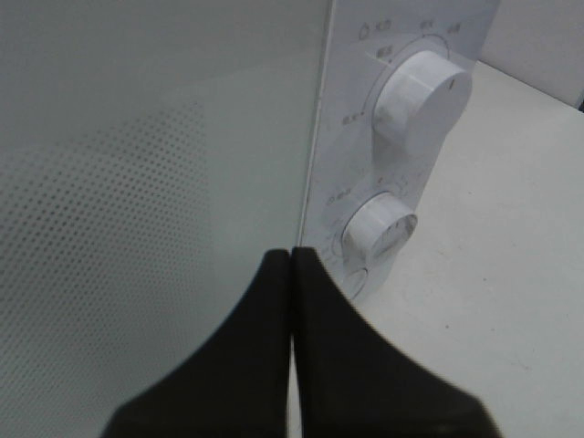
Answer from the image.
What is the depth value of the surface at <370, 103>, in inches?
7 inches.
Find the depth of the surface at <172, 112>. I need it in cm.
12 centimeters.
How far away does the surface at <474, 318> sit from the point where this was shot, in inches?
13 inches.
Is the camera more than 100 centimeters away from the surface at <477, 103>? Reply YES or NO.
NO.
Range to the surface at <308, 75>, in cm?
14 centimeters.
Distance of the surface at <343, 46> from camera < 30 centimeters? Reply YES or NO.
YES.
